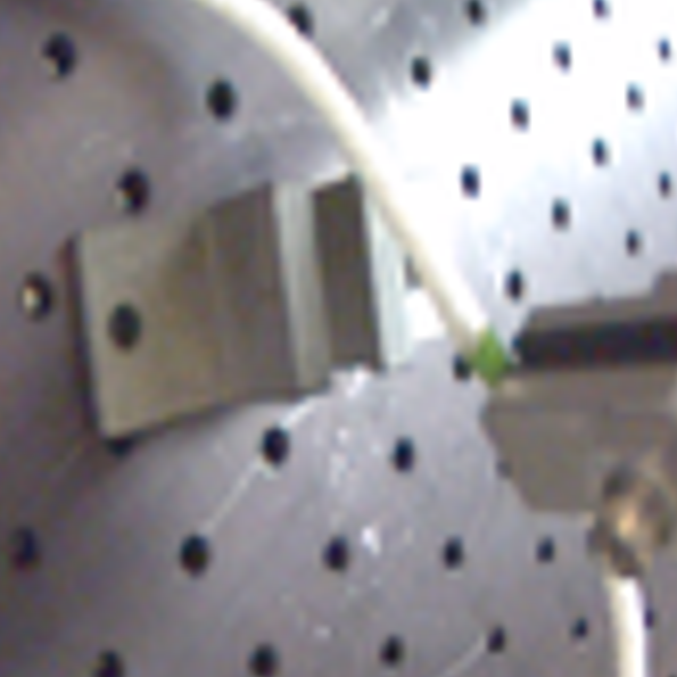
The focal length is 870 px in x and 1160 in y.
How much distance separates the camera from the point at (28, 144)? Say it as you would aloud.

Fifteen centimetres.

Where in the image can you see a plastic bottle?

Can't see any plastic bottle.

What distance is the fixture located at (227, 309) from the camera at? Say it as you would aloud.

Sixteen centimetres.

